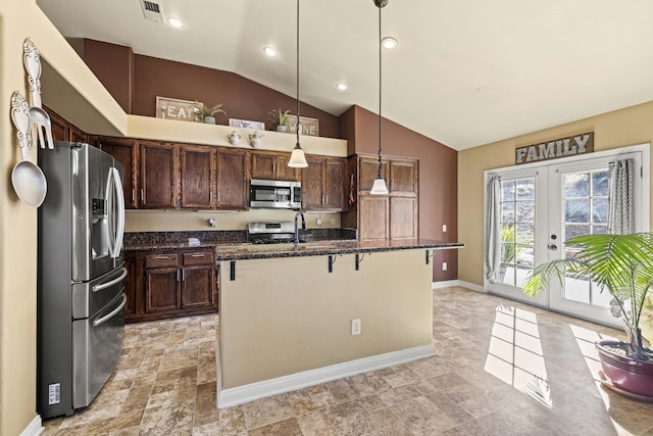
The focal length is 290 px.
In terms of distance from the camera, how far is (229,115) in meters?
4.59

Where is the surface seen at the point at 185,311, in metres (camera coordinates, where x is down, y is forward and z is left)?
(1.24, 3.81, 1.86)

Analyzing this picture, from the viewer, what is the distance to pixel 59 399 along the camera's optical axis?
1896mm

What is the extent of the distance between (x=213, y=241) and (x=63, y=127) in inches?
85.2

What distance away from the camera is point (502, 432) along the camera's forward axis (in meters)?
1.76

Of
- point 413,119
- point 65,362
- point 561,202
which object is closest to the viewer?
point 65,362

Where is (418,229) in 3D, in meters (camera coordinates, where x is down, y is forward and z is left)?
(0.20, 5.18, -1.65)

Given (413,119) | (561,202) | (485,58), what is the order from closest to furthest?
(485,58)
(561,202)
(413,119)

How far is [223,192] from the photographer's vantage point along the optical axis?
4172 mm

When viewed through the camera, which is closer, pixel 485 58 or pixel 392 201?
pixel 485 58

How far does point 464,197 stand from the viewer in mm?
5336

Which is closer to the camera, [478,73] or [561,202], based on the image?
[478,73]

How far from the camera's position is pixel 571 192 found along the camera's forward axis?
3.82 m

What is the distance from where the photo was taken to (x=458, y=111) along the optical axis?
4215 millimetres

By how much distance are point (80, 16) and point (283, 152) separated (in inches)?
109

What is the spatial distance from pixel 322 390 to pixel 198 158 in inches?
131

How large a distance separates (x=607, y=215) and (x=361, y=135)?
10.8 feet

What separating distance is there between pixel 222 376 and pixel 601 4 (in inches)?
159

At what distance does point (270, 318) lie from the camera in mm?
2205

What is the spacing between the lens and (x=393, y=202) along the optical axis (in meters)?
4.94

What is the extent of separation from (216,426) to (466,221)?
4914 millimetres

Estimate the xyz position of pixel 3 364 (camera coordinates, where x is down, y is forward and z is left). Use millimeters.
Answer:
(755, 1496, 1671)
